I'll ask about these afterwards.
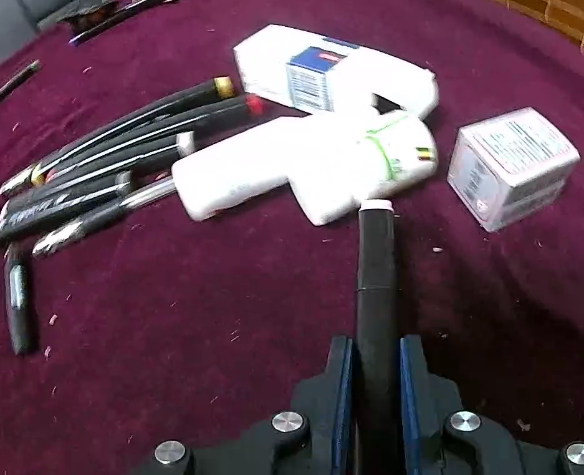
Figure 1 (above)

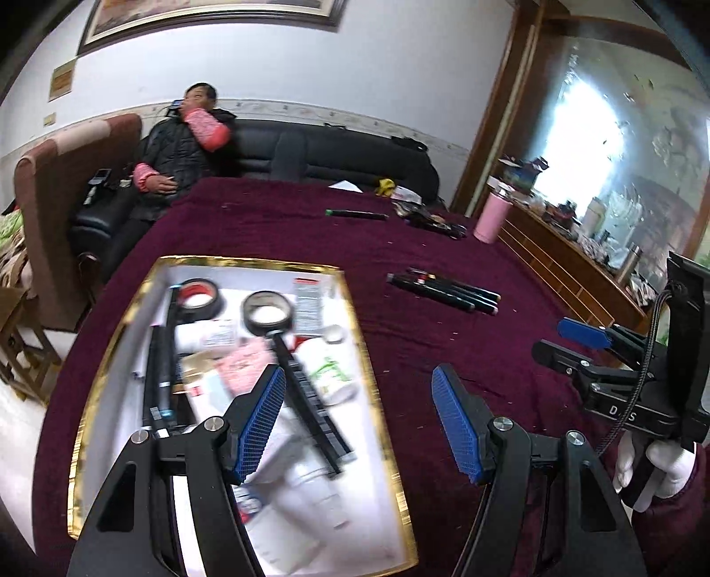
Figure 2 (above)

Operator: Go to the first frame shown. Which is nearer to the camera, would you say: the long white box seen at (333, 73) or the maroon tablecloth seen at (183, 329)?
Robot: The maroon tablecloth
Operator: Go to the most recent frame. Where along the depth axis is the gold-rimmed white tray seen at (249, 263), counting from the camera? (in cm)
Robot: About 30.5 centimeters
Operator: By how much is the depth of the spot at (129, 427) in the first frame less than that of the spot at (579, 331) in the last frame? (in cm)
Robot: 5.3 centimeters
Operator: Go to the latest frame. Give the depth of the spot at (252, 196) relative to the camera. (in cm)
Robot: About 53.7 centimeters
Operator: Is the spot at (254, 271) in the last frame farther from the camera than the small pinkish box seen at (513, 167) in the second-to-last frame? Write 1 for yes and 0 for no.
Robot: 1
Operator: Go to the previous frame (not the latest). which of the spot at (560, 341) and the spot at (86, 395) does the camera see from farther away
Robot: The spot at (86, 395)
